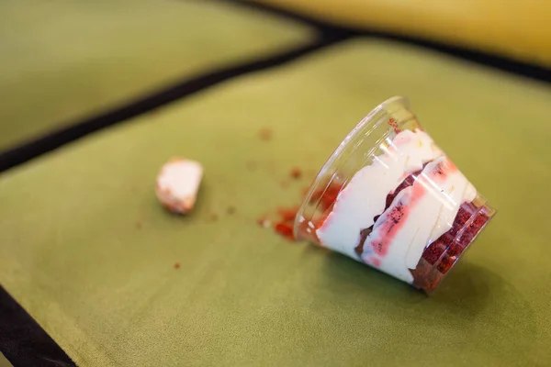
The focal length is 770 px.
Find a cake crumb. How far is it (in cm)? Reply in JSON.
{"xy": [179, 184], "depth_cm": 40.9}
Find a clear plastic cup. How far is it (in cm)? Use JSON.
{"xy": [393, 200], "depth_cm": 33.0}
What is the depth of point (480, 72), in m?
0.530
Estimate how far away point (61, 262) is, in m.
0.377
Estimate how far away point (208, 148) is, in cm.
45.8
